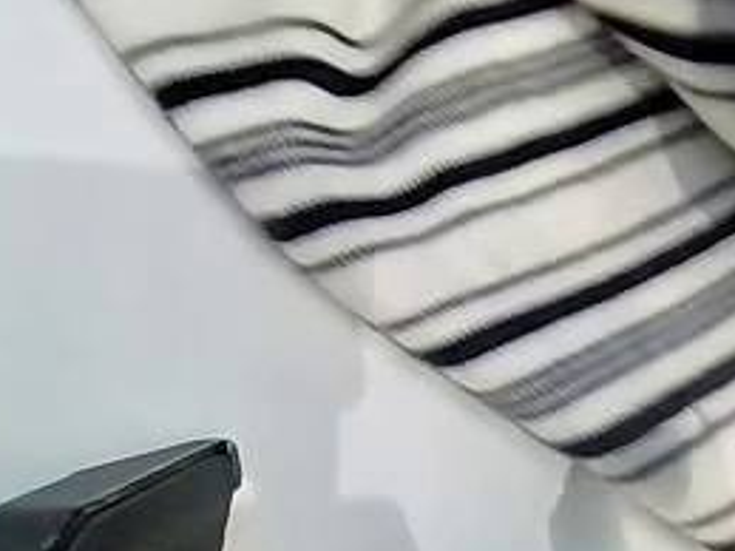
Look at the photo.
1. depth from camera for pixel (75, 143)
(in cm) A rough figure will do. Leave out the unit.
13
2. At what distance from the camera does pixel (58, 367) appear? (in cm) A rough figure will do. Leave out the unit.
11
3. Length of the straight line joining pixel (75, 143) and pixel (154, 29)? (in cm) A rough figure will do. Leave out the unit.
2
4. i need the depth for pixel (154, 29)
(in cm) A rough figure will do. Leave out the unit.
13
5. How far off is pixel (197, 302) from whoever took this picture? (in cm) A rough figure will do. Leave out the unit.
12
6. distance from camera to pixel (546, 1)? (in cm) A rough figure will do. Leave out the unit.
13
